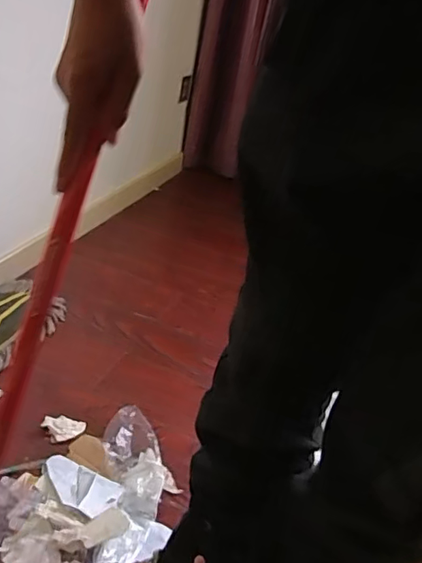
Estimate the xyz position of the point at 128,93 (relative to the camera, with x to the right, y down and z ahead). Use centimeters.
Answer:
(-7.0, -14.9, 41.6)

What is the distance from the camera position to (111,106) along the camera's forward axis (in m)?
0.41

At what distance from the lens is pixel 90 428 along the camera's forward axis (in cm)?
90.6

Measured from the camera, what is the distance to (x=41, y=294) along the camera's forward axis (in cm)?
42.0

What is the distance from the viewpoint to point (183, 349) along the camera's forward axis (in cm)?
116.0

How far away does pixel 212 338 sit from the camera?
1.19 m

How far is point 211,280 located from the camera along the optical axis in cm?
144.0

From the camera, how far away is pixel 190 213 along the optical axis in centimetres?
216.6

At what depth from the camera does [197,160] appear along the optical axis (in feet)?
7.24

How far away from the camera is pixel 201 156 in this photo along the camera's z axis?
2.21 meters
